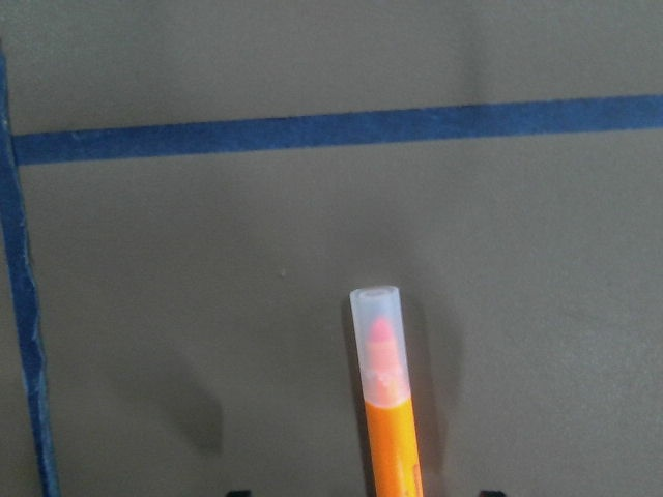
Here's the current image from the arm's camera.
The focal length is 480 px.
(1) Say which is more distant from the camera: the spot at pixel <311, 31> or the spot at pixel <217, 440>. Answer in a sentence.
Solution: Between the spot at pixel <311, 31> and the spot at pixel <217, 440>, the greater distance from the camera belongs to the spot at pixel <217, 440>.
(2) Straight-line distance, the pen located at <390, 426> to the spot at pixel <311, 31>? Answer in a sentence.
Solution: The pen located at <390, 426> and the spot at pixel <311, 31> sit about 131mm from each other.
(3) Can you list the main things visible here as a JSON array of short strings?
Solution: ["orange marker with a clear cap", "blue tape strips", "grey surface"]
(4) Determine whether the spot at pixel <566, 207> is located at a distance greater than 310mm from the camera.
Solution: No
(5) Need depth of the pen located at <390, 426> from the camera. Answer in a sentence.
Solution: Looking through the camera, the pen located at <390, 426> is about 164mm away.
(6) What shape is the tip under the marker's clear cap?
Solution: Tapered to a rounded point
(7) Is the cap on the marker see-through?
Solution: Yes, it's translucent
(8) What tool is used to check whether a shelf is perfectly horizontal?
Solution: A spirit level
